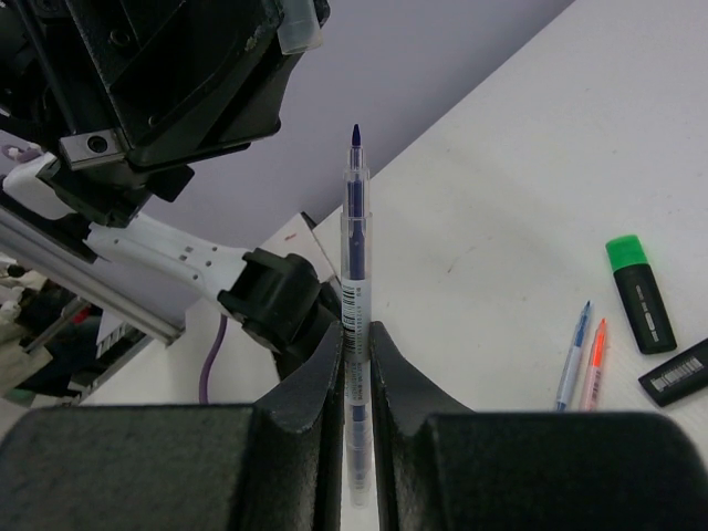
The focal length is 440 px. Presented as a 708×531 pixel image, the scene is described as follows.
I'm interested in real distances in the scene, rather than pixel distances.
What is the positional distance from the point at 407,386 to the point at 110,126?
0.430 ft

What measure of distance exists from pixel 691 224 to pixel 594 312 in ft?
0.359

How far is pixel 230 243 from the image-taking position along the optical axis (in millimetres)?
717

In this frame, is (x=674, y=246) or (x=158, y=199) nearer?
(x=674, y=246)

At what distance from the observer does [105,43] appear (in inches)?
5.39

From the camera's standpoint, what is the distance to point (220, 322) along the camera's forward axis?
660 mm

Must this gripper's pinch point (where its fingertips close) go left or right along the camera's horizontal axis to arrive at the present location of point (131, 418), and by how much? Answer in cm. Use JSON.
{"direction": "left", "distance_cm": 1.7}

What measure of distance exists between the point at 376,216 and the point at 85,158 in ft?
1.617

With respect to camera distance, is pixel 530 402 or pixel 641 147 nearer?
pixel 530 402

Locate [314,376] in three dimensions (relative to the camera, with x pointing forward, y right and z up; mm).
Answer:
(99, -11, -24)

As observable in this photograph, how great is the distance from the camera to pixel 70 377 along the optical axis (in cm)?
159.6

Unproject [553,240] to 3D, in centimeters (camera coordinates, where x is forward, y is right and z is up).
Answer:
(42.8, 18.8, 3.1)

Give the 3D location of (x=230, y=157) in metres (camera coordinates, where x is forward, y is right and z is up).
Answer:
(0.641, -0.195, 0.169)

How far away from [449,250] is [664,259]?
208 mm

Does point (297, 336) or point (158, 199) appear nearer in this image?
point (297, 336)

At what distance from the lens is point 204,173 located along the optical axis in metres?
0.639

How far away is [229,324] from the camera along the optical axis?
66.0 cm

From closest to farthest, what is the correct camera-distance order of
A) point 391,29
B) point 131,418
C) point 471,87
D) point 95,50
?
1. point 131,418
2. point 95,50
3. point 391,29
4. point 471,87

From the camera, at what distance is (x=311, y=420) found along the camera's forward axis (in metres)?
0.072

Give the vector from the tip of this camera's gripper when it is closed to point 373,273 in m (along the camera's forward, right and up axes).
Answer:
(0.403, 0.015, 0.016)

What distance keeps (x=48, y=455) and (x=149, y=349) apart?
0.815 m

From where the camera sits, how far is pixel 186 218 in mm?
666

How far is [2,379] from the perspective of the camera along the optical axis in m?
1.212

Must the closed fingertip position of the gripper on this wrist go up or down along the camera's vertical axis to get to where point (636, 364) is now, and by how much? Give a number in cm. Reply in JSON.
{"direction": "down", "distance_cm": 5.1}

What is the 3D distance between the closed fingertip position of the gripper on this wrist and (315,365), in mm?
45

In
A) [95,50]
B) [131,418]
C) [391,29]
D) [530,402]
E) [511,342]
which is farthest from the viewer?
[391,29]

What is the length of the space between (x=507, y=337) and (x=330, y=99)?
0.442 m
